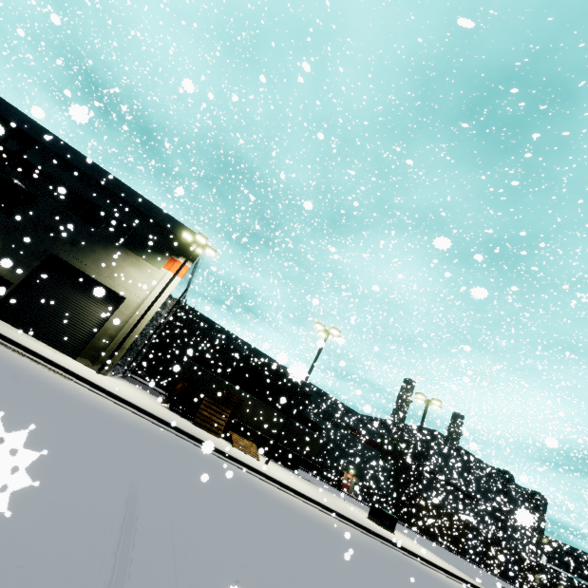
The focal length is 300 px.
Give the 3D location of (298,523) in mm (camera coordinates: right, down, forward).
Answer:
(141, 7236, 9514)

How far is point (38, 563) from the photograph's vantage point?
2.61m

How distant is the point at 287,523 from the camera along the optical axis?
8.76 m

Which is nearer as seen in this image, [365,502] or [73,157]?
[73,157]

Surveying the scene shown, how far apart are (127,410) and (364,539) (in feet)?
39.1

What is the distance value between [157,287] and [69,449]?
1614 cm

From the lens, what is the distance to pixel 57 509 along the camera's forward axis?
11.5 feet

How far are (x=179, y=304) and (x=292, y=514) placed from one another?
31056mm

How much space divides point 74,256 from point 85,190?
4.62 meters

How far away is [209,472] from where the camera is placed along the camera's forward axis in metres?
9.63

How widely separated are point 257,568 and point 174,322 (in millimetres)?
36578

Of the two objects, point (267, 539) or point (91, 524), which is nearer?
point (91, 524)

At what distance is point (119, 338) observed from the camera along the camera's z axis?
61.4 ft

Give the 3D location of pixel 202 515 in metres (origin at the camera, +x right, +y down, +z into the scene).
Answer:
(-1.75, 4.24, 5.78)

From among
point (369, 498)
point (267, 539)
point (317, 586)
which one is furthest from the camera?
point (369, 498)

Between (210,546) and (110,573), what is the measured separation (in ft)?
7.11

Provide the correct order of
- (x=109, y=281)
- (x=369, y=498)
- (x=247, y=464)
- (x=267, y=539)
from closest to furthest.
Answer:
(x=267, y=539)
(x=247, y=464)
(x=109, y=281)
(x=369, y=498)

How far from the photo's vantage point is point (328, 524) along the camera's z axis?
12204 mm

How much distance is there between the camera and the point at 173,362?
39.8 metres

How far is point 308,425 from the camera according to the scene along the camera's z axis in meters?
34.1

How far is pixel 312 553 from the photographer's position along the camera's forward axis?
289 inches

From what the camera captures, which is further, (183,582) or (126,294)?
(126,294)

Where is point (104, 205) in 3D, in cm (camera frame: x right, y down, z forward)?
(-1273, -589, 2031)
